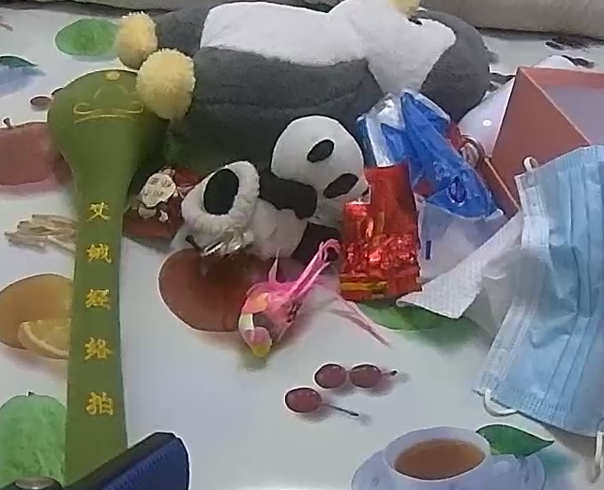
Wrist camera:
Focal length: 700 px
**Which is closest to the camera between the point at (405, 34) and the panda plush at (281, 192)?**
The panda plush at (281, 192)

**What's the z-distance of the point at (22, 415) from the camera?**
Approx. 36.9 centimetres

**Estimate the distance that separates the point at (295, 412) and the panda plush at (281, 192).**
Approx. 14.6 centimetres

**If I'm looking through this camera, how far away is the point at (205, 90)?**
Approx. 49.3 centimetres

